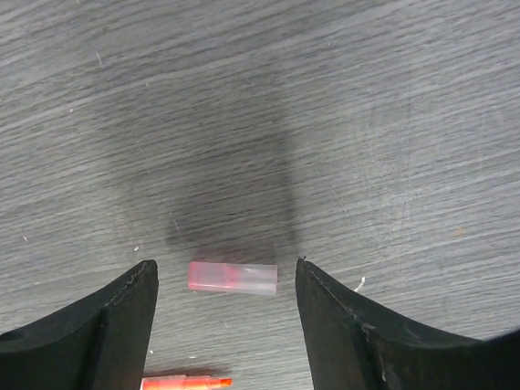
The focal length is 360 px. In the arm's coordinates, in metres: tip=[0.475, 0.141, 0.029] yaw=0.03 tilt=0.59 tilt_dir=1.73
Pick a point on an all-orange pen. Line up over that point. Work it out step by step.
All-orange pen: at (165, 385)
Where the gripper would land: (225, 260)
Offset right in the image ~ -0.031 m
Offset up in the image ~ -0.071 m
Image right, in the arm's axes = (cos(yaw), sin(yaw)) = (cos(0.03), sin(0.03)) = (1.000, 0.030)
Image up, in the arm's axes = (-sin(yaw), cos(yaw)) = (-0.030, 1.000)
Move = offset right * image right + offset up * image up = -0.031 * (1.000, 0.030) + (-0.071) * (-0.030, 1.000) = (-0.029, -0.072) m
Goal = tip + move = (0.475, 0.141) + (-0.029, -0.072) = (0.446, 0.069) m
Length of the move = sqrt((-0.029)**2 + (-0.072)**2) = 0.078 m
Lined up before the move (within 0.02 m)? 0.078 >= 0.02, so no
